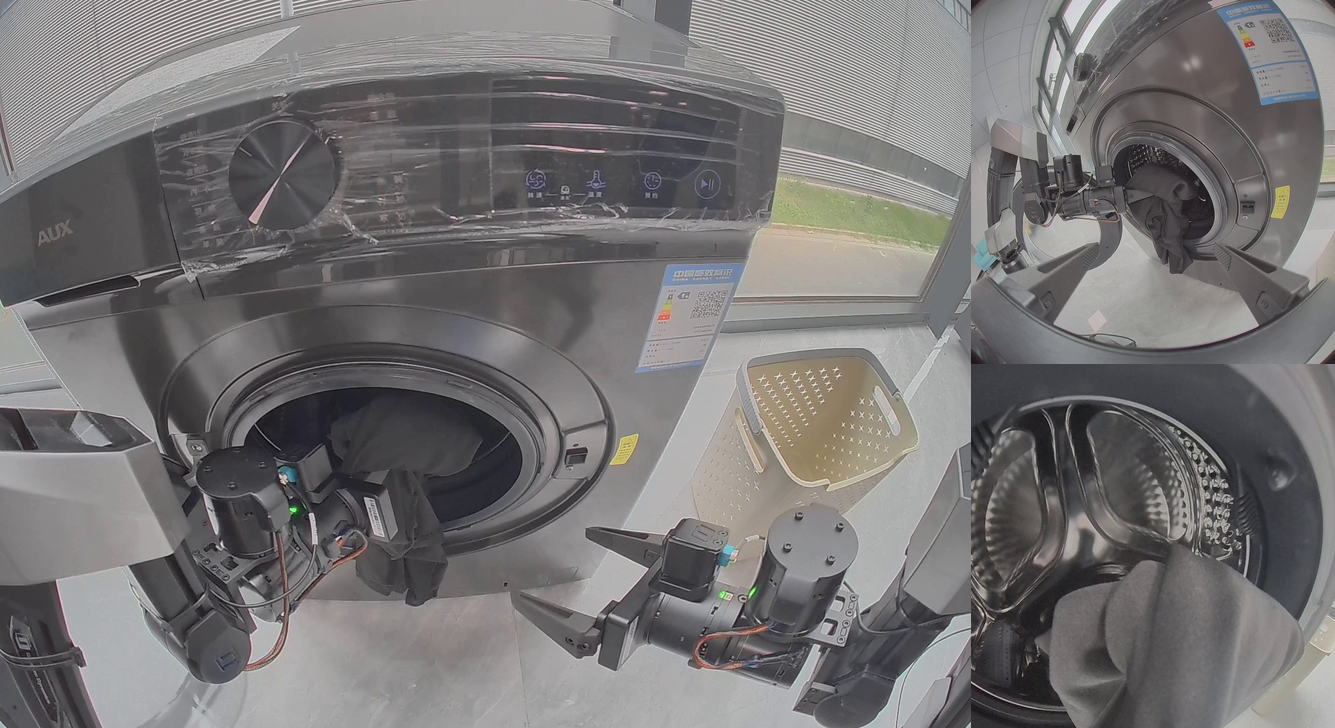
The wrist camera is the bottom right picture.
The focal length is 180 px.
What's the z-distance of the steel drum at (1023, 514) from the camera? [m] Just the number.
0.27

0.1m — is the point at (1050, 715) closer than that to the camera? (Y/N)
N

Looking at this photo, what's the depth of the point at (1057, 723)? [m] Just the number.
0.13

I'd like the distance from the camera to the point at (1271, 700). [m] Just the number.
0.40

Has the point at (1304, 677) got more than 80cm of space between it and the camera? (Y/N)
N

